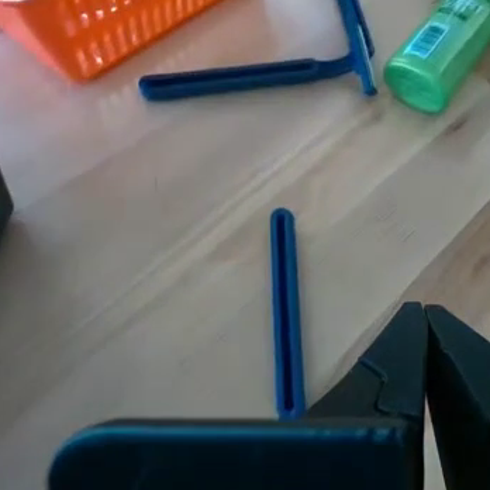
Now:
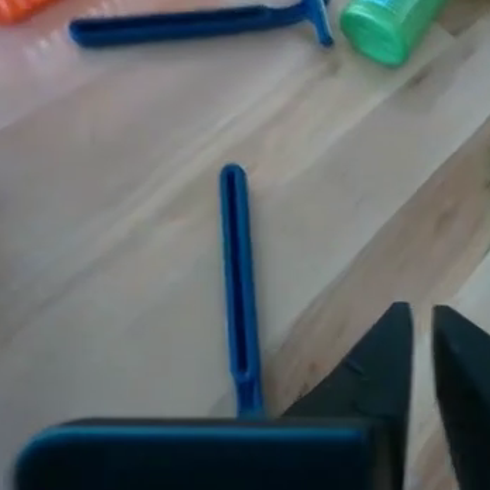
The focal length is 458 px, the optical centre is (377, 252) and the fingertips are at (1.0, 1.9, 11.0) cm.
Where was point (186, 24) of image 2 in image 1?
[241, 78]
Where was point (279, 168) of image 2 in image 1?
[325, 212]
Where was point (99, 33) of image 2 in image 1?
[164, 88]
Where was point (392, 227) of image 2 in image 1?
[432, 270]
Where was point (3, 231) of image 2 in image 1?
[71, 270]
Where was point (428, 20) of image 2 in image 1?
[466, 70]
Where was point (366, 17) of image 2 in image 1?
[409, 69]
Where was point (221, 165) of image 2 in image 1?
[271, 209]
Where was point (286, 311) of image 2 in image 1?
[331, 352]
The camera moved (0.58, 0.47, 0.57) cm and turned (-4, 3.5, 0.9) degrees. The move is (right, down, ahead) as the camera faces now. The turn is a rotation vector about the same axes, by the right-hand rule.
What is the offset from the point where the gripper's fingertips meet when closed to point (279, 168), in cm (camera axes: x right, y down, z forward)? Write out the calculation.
Same point in image 1: (325, 212)
Lens distortion: small
Corrected for the turn = (325, 212) rotated by (4, -3.5, -0.9) degrees = (295, 180)
Shift in x = 295 − 279 = 16 px
Pixels from centre = 295 − 377 = -82 px
Depth = (focal length × move right − pixels from centre × move ahead) / shift = (458 × 0.58 − (-82) × 0.57) / 16 = (265.64 − (-46.74)) / 16 = 312.38 / 16 = 19.5 cm
Right of the camera = (x − centre x) × depth / focal length = (279 − 377) × 19.5 / 458 = -4.2 cm
Down from the camera = (y − centre y) × depth / focal length = (168 − 252) × 19.5 / 458 = -3.6 cm
Offset = (right, down, depth) − fingertips = (-4.2, -3.6, 19.5) − (1.0, 1.9, 11.0) = (-5.2, -5.5, 8.5) cm
Between the fingers? no
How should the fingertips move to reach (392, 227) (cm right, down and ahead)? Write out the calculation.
Same point in image 1: (432, 270)
Lens distortion: small
Corrected for the turn = (432, 270) rotated by (4, -3.5, -0.9) degrees = (404, 237)
Shift in x = 404 − 392 = 12 px
Pixels from centre = 404 − 377 = 27 px
Depth = (focal length × move right − pixels from centre × move ahead) / shift = (458 × 0.58 − 27 × 0.57) / 12 = (265.64 − 15.39) / 12 = 250.25 / 12 = 20.9 cm
Right of the camera = (x − centre x) × depth / focal length = (392 − 377) × 20.9 / 458 = 0.7 cm
Down from the camera = (y − centre y) × depth / focal length = (227 − 252) × 20.9 / 458 = -1.1 cm
Offset = (right, down, depth) − fingertips = (0.7, -1.1, 20.9) − (1.0, 1.9, 11.0) = (-0.3, -3.0, 9.9) cm
Between the fingers? no
